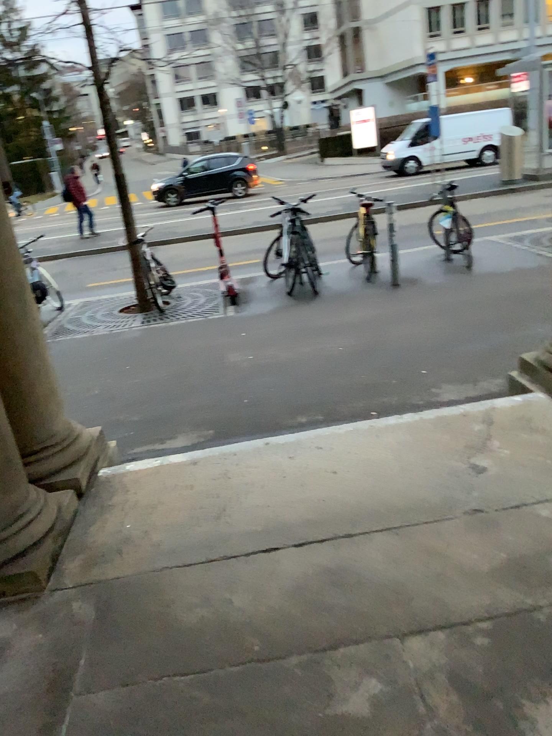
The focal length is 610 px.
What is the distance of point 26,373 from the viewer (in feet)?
9.25

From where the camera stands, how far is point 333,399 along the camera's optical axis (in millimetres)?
4082

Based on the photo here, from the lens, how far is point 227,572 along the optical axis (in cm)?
220

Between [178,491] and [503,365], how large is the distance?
2562 mm

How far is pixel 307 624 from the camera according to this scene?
6.24 feet

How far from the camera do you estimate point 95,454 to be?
3146mm

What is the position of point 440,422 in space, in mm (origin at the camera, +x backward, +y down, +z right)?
(-3066, 316, 832)

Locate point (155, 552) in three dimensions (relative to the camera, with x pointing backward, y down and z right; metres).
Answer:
(-2.38, 0.75, -0.47)

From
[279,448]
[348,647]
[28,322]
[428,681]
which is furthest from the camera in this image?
[279,448]

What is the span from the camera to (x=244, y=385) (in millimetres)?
4547

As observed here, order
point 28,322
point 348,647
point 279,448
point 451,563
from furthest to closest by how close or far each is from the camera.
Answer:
point 279,448 > point 28,322 > point 451,563 > point 348,647

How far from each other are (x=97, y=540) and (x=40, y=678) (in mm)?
695

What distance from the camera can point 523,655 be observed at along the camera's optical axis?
1.68 metres

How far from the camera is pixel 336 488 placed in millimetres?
2625

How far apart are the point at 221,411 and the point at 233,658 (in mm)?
2395

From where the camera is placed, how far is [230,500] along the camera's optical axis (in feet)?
8.77

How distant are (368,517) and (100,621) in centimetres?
104

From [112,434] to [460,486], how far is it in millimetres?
2349

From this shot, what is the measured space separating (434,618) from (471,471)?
34.4 inches

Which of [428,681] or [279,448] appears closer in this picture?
[428,681]

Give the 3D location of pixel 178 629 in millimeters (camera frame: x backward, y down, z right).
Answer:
(-1962, 869, -311)

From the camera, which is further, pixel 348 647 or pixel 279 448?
pixel 279 448
